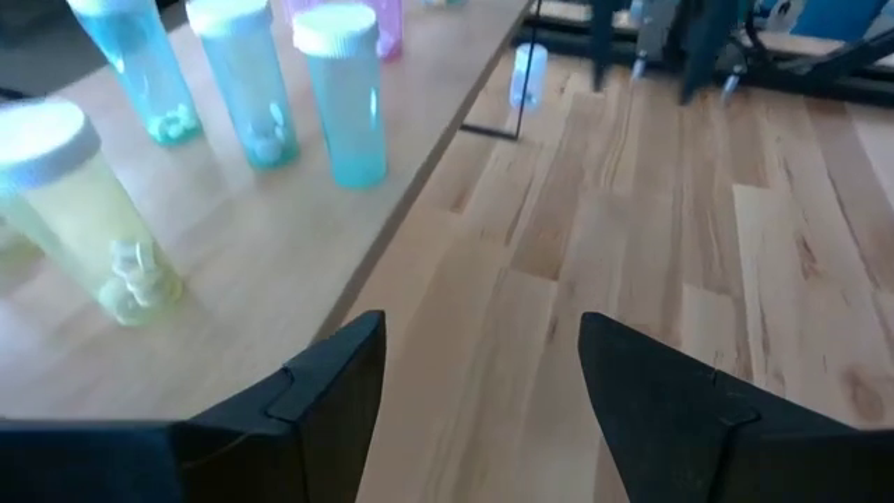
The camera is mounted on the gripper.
Which side of the pink bottle seen at [389, 49] is the midpoint between the white cap seen at [48, 132] and the pink bottle seen at [389, 49], right or left?
A) right
B) left
Answer:
B) left
If you sort the white cap seen at [48, 132] and the pink bottle seen at [389, 49] by negative x ascending, which is at index 0, the pink bottle seen at [389, 49] or the white cap seen at [48, 132]?
A) the pink bottle
B) the white cap
Answer:
A) the pink bottle
